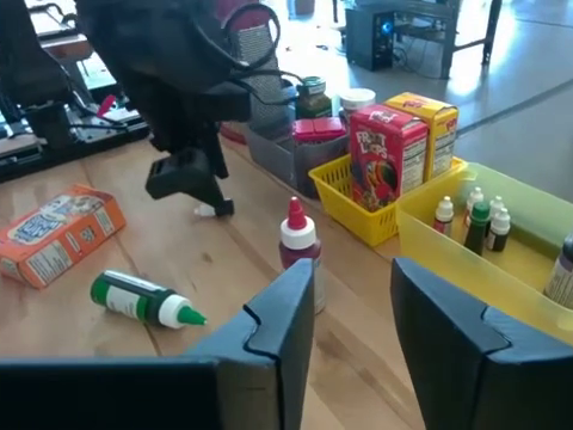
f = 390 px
Vertically, in the tool's frame, how far is it from the tool tip's line to the small bottle located at <123, 293>?
a: up by 13.3 cm b: down by 13.3 cm
Answer: b: down by 13.3 cm
For alignment with the small bottle located at <123, 293>, what lateral step should the arm take?
a: left by 19.0 cm b: right by 19.0 cm
Answer: a: left by 19.0 cm
Determine whether the yellow tray located at <371, 226> is positioned to the right of the gripper in the frame.
a: No b: Yes
Answer: b: Yes
Before grasping the orange box located at <43, 244>, does the gripper need to go left?
a: Yes b: No
Answer: a: Yes
i need the depth for the yellow tray located at <371, 226>
a: 38.9 cm b: 72.5 cm
Answer: a: 38.9 cm
